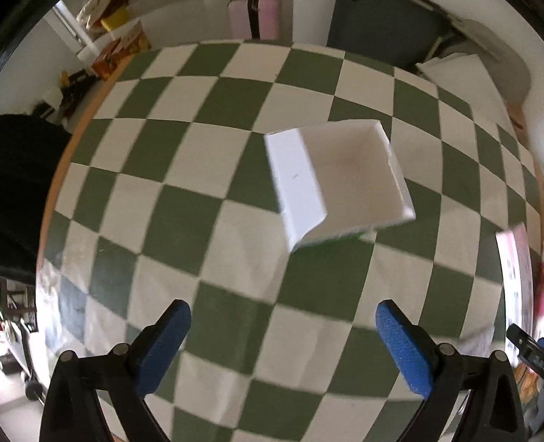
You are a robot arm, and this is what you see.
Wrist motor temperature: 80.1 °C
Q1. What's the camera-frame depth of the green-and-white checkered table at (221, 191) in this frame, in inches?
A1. 8.3 inches

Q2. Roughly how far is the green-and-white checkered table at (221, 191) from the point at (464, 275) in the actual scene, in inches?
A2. 11.0 inches

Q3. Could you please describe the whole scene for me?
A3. A white box-like object sits on a round table with a green and cream checkered top, seen from above. Parts of a gripper with dark jaws and blue pieces reach in from the bottom of the view. Various items are partly visible around the edges of the table.

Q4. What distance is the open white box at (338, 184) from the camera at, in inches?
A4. 8.3 inches

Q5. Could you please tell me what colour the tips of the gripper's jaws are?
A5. The visible parts near the tips are blue and dark grey.

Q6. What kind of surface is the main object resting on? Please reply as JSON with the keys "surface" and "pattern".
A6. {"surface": "table", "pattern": "checkered"}

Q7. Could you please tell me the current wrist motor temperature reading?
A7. The wrist motor temperature reading is 80.1 °C.

